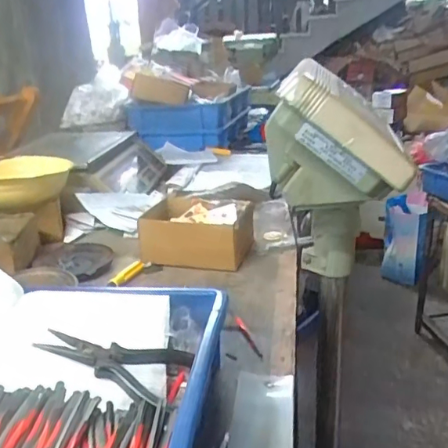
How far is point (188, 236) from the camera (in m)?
0.748
